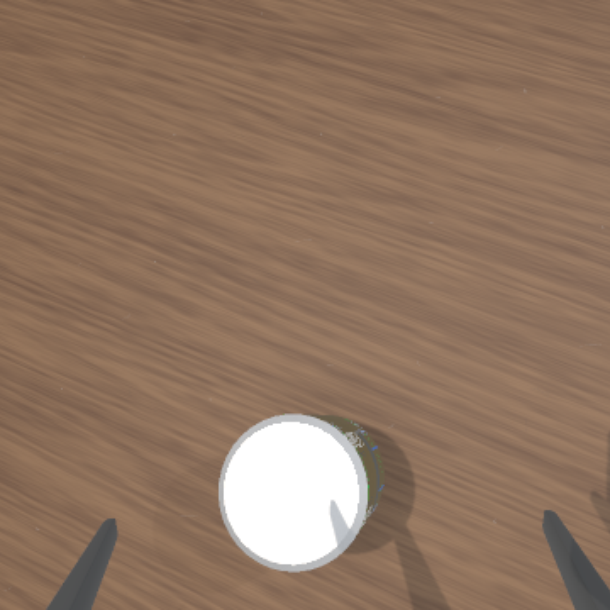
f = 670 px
Prompt: Needed: the hand-frame displacement taking the fingertips to pixel [438, 578].
Response: right by 6.7 cm, down by 19.8 cm, forward by 18.3 cm

Prompt: For alignment with the can, would you move the gripper left or right?
Response: left

Prompt: Which is closer to the end-of-arm tool, pixel [316, 304] or pixel [94, 72]?
Response: pixel [316, 304]

